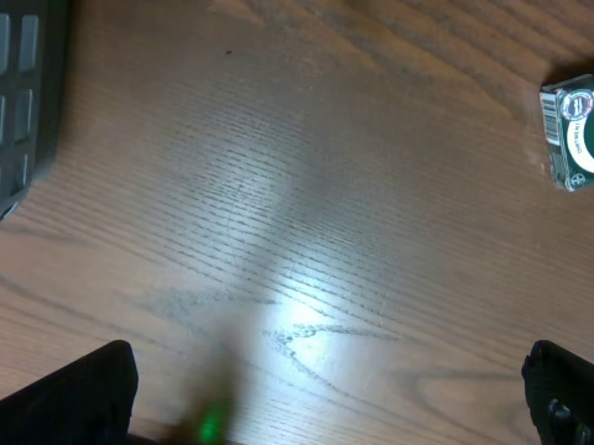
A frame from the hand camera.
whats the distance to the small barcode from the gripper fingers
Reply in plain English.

The small barcode is located 22.0 cm from the end effector's fingertips.

